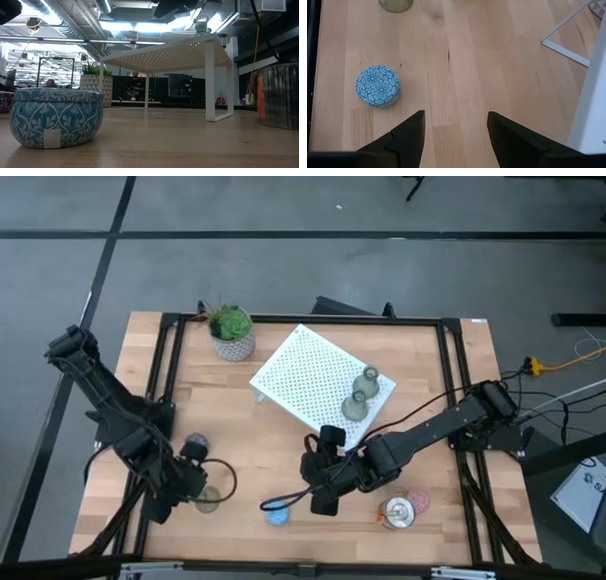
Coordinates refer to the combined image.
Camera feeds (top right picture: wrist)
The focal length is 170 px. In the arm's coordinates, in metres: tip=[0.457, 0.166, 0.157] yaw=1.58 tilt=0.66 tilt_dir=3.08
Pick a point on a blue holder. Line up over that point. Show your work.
Blue holder: pixel (378, 85)
Spot straight below the gripper: (443, 132)
Offset right in the image ≈ -0.097 m
Offset up in the image ≈ 0.065 m
Image right, in the arm's axes = (cos(yaw), sin(yaw)) = (cos(1.58), sin(1.58)) = (-0.009, 1.000)
Image up, in the arm's axes = (-sin(yaw), cos(yaw)) = (-1.000, -0.009)
Move = offset right × image right + offset up × image up = -0.097 × (-0.009, 1.000) + 0.065 × (-1.000, -0.009) = (-0.064, -0.098) m
Target = tip + move = (0.457, 0.166) + (-0.064, -0.098) = (0.393, 0.068) m
Length of the move = √((-0.064)² + (-0.098)²) = 0.117 m
Lined up to begin with (within 0.02 m)? 0.117 ≥ 0.02, so no
